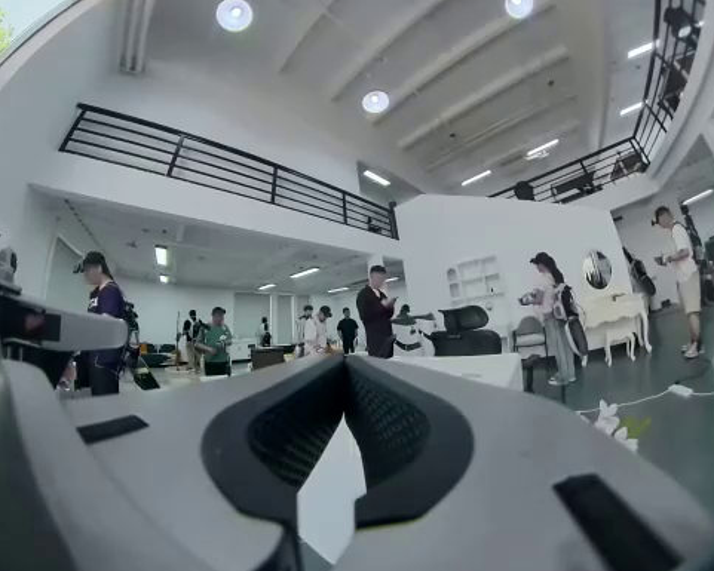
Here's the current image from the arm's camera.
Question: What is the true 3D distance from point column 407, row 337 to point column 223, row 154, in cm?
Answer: roughly 406.5 cm

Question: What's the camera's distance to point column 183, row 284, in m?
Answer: roughly 5.836 m

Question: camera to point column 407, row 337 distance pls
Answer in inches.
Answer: roughly 139.2 in

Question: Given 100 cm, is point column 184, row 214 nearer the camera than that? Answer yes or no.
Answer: no

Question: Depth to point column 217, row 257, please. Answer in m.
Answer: roughly 4.034 m

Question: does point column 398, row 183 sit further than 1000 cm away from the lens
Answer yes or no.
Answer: no

